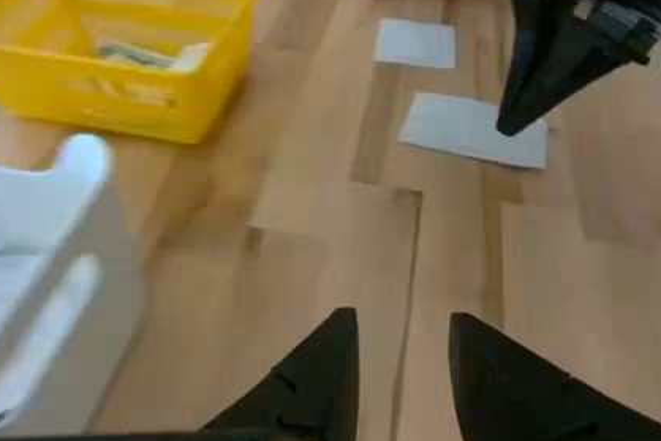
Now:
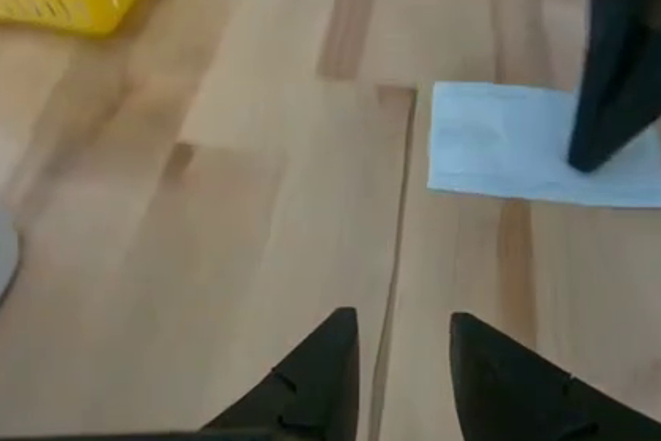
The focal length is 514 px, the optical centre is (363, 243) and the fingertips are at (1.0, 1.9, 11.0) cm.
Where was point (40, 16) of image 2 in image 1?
[148, 131]
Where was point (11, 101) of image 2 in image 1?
[130, 194]
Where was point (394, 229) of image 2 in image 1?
[406, 296]
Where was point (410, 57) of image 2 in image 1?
[418, 170]
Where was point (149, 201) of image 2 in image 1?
[233, 271]
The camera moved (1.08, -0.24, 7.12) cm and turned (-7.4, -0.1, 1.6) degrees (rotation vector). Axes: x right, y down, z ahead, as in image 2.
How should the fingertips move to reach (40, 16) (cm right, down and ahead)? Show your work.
Match in image 1: (148, 131)
Lens distortion: small
With the camera's turn undone = (148, 131) rotated by (7.4, 0.1, -1.6) degrees = (137, 66)
Shift in x = 137 - 40 = 97 px
Pixels from centre = 137 - 363 = -226 px
Depth = (focal length * move right - pixels from centre * move ahead) / shift = (514 * 1.08 - (-226) * 7.12) / 97 = (555.12 - (-1609.12)) / 97 = 2164.24 / 97 = 22.3 cm
Right of the camera: about -14.2 cm
Down from the camera: about -10.0 cm
Offset = (right, down, depth) - fingertips = (-14.2, -10.0, 22.3) - (1.0, 1.9, 11.0) = (-15.2, -11.9, 11.3) cm
Between the fingers? no
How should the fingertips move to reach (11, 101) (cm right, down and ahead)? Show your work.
Match in image 1: (130, 194)
Lens distortion: small
With the camera's turn undone = (130, 194) rotated by (7.4, 0.1, -1.6) degrees = (124, 133)
Shift in x = 124 - 11 = 113 px
Pixels from centre = 124 - 363 = -239 px
Depth = (focal length * move right - pixels from centre * move ahead) / shift = (514 * 1.08 - (-239) * 7.12) / 113 = (555.12 - (-1701.68)) / 113 = 2256.8 / 113 = 20.0 cm
Right of the camera: about -13.9 cm
Down from the camera: about -5.6 cm
Offset = (right, down, depth) - fingertips = (-13.9, -5.6, 20.0) - (1.0, 1.9, 11.0) = (-14.9, -7.5, 9.0) cm
Between the fingers? no
